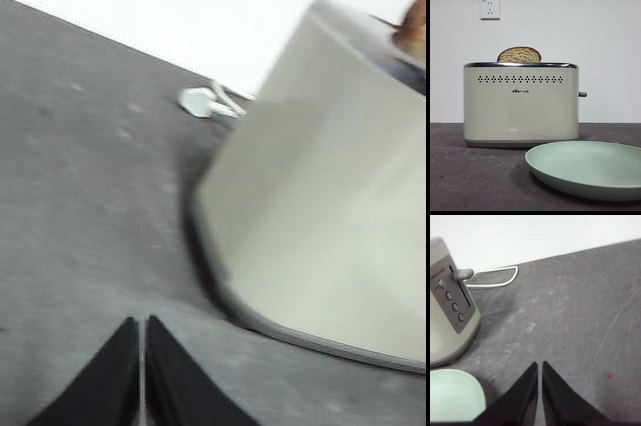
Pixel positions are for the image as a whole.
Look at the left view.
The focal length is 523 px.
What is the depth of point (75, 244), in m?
0.34
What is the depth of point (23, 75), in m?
0.51
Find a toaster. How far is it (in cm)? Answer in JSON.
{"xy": [365, 228], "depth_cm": 27.6}
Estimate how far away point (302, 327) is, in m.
0.32
